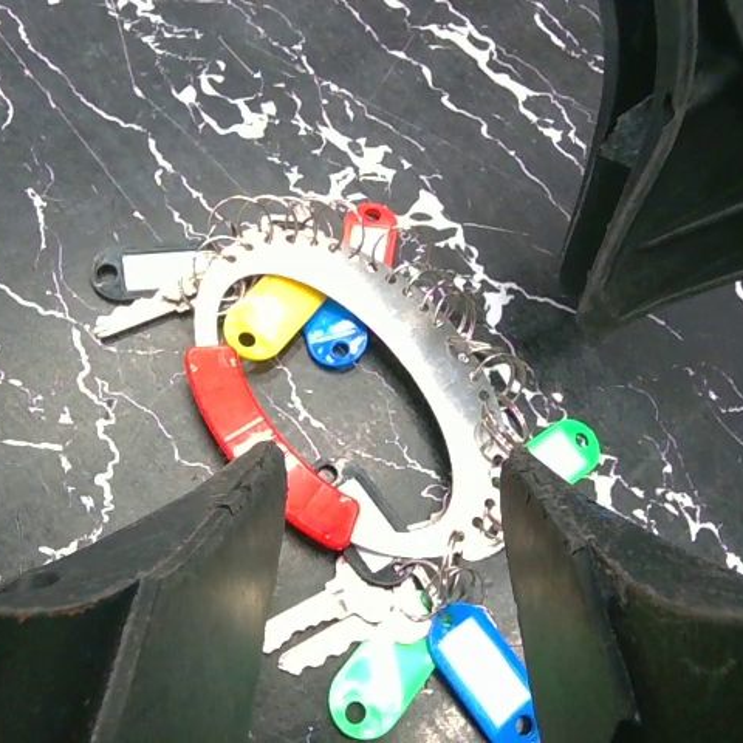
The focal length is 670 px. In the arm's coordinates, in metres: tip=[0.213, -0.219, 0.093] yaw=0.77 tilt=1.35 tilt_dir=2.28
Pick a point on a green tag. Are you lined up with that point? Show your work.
Green tag: pixel (565, 445)
Spot straight below the gripper: (337, 531)
Offset right in the image ~ 0.086 m
Offset up in the image ~ 0.040 m
Image right, in the arm's axes = (cos(yaw), sin(yaw)) = (cos(0.77), sin(0.77)) = (0.718, 0.696)
Image up, in the arm's axes = (-sin(yaw), cos(yaw)) = (-0.696, 0.718)
Move = offset right * image right + offset up * image up = 0.086 * (0.718, 0.696) + 0.040 * (-0.696, 0.718) = (0.034, 0.089) m
New position = tip + move = (0.213, -0.219) + (0.034, 0.089) = (0.247, -0.130) m
Distance to move = sqrt(0.034**2 + 0.089**2) = 0.095 m
Lined up (within 0.02 m)? 0.095 >= 0.02, so no
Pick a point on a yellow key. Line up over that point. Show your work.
Yellow key: pixel (279, 305)
Spot straight below the gripper: (337, 531)
Offset right in the image ~ -0.024 m
Offset up in the image ~ 0.079 m
Image right, in the arm's axes = (cos(yaw), sin(yaw)) = (cos(0.77), sin(0.77)) = (0.718, 0.696)
Image up, in the arm's axes = (-sin(yaw), cos(yaw)) = (-0.696, 0.718)
Move = offset right * image right + offset up * image up = -0.024 * (0.718, 0.696) + 0.079 * (-0.696, 0.718) = (-0.072, 0.040) m
New position = tip + move = (0.213, -0.219) + (-0.072, 0.040) = (0.141, -0.179) m
Distance to move = sqrt((-0.072)**2 + 0.040**2) = 0.082 m
Lined up already (within 0.02 m)? 0.082 >= 0.02, so no
